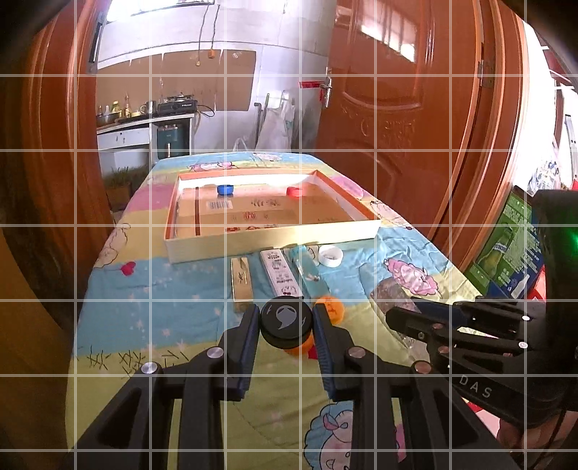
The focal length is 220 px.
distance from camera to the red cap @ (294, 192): 39.7 cm
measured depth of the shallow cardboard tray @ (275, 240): 26.9 cm
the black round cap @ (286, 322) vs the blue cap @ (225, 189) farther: The blue cap
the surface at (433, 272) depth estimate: 28.8 cm
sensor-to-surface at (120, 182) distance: 146.4 cm
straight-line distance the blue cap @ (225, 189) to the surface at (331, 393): 36.5 cm
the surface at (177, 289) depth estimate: 20.5 cm
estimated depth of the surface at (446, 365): 7.8 cm
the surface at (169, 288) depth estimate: 20.3 cm
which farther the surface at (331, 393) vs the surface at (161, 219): The surface at (161, 219)
